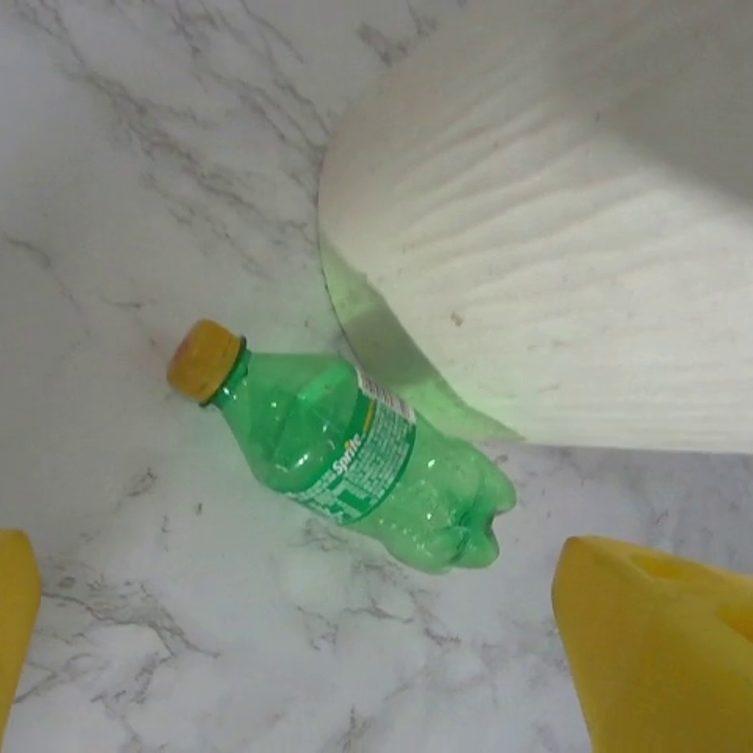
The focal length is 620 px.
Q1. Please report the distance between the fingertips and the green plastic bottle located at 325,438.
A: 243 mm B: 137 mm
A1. B

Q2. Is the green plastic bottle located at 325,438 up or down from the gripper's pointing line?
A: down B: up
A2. A

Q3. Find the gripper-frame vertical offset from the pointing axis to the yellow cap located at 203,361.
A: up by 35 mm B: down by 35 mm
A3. B

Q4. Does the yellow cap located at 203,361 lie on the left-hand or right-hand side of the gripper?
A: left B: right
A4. A

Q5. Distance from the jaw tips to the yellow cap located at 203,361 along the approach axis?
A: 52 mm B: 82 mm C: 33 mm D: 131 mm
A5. D

